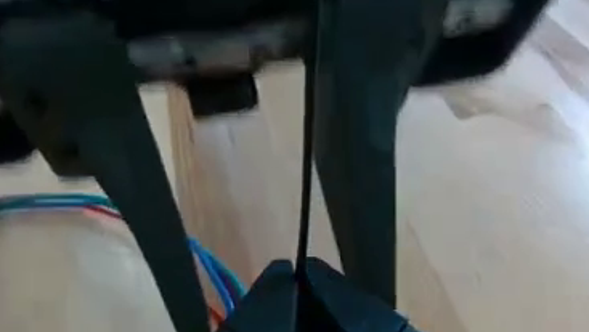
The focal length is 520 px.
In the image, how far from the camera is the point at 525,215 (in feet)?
0.71

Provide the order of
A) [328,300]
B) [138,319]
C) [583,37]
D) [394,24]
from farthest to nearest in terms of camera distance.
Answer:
[583,37] > [138,319] > [394,24] > [328,300]

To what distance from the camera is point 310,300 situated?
87 mm

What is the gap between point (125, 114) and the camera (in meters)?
0.12

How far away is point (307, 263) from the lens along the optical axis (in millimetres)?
101

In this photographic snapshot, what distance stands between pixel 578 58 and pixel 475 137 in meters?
0.09

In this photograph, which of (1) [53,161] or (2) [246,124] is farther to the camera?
(2) [246,124]

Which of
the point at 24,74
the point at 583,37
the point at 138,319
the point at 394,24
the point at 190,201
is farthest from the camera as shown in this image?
the point at 583,37

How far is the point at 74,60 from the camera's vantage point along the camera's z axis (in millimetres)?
116

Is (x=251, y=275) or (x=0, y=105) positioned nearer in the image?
(x=0, y=105)

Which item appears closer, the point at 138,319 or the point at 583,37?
the point at 138,319

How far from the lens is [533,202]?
220 millimetres

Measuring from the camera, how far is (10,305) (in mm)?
197

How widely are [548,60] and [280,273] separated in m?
0.26

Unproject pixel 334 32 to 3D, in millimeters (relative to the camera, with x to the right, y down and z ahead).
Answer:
(9, -32, 130)

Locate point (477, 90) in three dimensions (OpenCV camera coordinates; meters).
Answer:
(0.094, -0.038, 0.278)

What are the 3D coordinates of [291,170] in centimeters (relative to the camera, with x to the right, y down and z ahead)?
(-0.2, 0.2, 24.3)

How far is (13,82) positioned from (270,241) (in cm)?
12.4

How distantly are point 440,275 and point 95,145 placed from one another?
0.445ft

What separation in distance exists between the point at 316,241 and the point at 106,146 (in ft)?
0.37

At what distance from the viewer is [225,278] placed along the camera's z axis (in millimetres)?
201

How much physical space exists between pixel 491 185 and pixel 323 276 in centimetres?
15.8

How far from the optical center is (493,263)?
19.9 cm
